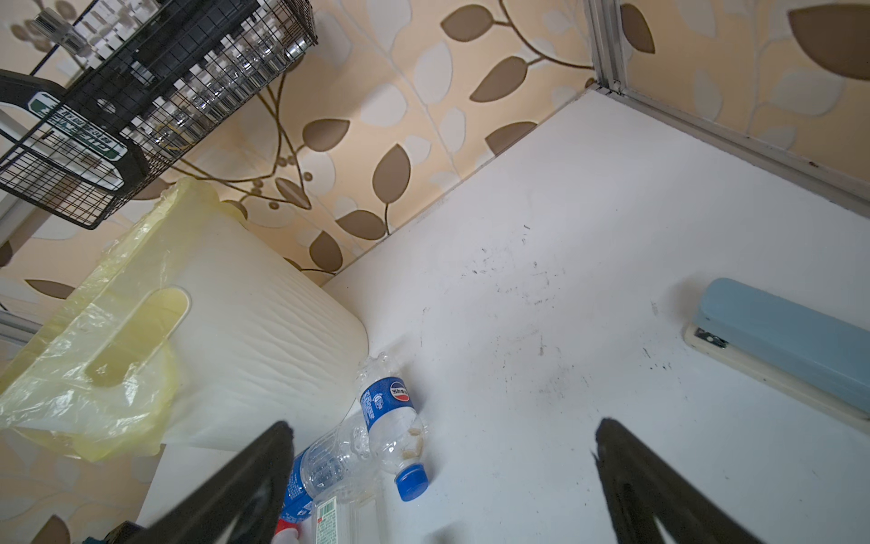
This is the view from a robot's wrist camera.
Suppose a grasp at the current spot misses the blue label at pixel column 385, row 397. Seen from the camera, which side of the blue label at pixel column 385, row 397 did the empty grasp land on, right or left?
right
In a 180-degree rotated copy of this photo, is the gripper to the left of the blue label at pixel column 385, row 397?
yes
